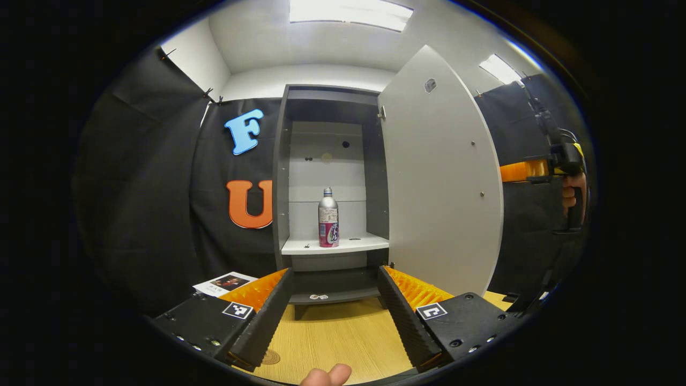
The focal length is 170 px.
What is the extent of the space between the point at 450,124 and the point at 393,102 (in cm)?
26.8

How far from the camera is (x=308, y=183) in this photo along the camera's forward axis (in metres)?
0.749

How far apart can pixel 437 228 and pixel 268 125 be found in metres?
1.084

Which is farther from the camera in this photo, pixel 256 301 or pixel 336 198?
pixel 336 198

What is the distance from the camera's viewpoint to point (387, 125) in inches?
20.25

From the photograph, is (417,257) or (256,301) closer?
(256,301)

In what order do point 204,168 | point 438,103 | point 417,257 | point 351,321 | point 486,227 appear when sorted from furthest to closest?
point 204,168, point 351,321, point 417,257, point 438,103, point 486,227

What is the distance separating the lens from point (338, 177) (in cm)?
77.9

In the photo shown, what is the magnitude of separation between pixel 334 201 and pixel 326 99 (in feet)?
1.338

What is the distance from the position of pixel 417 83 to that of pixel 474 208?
36.4cm

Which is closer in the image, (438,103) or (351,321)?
(438,103)

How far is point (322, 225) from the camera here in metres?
0.487

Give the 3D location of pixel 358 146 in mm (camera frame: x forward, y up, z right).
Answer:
(815, 269, 80)

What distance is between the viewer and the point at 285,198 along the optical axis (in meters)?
0.631

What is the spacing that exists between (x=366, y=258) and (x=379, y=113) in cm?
69.0

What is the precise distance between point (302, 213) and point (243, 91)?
129.9 centimetres

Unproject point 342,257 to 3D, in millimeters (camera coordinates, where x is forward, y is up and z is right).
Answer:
(703, -309, 1)

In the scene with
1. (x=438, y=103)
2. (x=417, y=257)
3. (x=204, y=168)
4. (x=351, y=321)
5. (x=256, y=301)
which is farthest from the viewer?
(x=204, y=168)

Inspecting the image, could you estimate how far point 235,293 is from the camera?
0.083 m

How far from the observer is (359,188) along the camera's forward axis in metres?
0.792

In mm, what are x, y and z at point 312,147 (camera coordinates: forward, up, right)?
(769, 253, -140)

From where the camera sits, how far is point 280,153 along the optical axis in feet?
1.510

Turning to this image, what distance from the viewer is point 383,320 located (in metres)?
0.468
